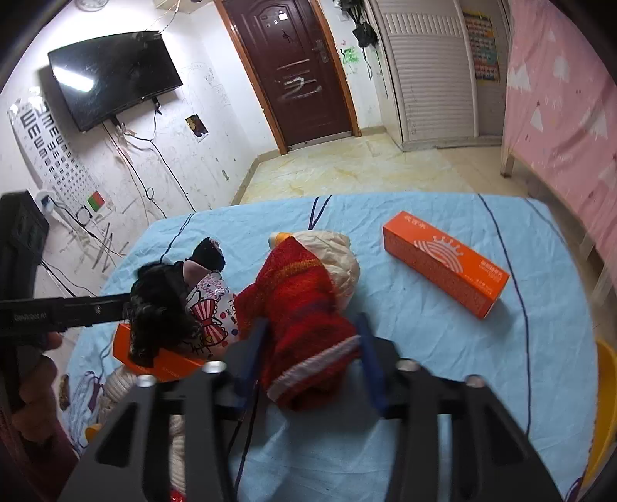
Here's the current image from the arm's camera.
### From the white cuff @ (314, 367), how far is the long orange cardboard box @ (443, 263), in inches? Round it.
4 in.

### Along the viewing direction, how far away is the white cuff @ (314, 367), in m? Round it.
0.09 m.

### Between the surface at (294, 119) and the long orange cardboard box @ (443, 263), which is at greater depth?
The surface at (294, 119).

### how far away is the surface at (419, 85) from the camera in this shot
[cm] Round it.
129 cm.

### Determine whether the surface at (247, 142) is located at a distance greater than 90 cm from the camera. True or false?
True.

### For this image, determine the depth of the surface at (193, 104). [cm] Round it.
135 cm.

